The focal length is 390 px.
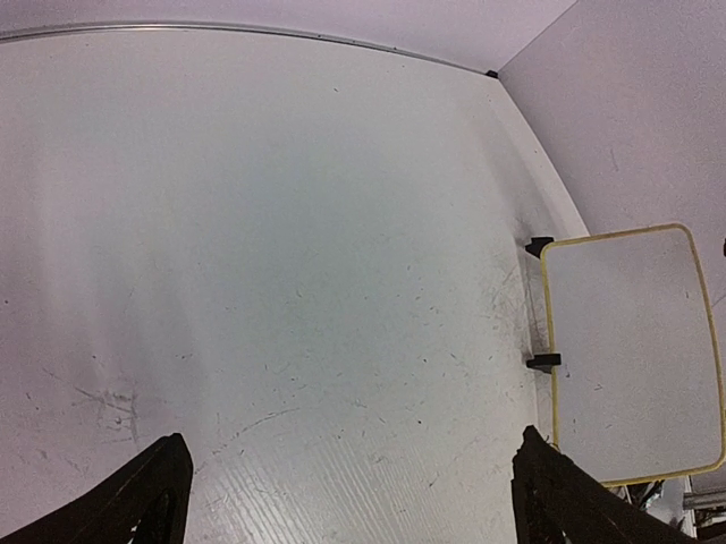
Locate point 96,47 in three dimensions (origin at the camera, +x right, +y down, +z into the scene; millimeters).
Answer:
(-257, -219, 285)

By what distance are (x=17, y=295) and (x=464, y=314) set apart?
0.389m

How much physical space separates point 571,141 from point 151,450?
0.813 m

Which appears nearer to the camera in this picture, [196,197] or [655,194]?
[196,197]

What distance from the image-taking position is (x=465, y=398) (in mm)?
339

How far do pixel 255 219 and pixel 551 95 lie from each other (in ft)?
2.225

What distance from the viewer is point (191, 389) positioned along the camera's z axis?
23.0 cm

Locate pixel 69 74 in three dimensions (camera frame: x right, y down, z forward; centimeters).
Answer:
(-26.3, -17.7, 26.1)

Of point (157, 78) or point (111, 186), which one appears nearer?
point (111, 186)

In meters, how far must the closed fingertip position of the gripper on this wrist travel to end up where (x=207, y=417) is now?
0.172

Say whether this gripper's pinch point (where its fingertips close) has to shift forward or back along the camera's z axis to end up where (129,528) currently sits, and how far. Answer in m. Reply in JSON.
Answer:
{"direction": "back", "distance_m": 0.034}

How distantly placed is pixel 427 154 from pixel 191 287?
32.5 cm

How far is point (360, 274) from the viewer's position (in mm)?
336

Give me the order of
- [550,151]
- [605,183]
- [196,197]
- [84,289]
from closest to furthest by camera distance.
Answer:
[84,289] < [196,197] < [605,183] < [550,151]

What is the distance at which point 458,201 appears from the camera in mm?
453

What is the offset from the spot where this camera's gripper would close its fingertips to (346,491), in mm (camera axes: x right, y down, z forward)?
(-5, 115, 158)

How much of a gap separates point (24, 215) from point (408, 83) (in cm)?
49.6

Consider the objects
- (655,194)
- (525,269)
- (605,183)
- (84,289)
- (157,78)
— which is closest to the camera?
(84,289)

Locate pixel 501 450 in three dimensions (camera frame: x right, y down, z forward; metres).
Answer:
(0.149, 0.186, 0.337)

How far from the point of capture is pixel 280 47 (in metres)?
0.409

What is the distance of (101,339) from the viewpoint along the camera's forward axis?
0.212 m

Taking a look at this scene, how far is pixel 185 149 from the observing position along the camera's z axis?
0.972 feet

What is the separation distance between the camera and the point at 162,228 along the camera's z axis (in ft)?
0.860

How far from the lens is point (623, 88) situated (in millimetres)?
544

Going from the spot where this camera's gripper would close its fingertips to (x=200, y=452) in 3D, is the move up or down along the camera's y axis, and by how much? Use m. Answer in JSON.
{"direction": "down", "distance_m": 0.069}

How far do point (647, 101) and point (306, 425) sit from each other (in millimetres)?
743

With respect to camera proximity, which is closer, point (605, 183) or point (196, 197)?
point (196, 197)
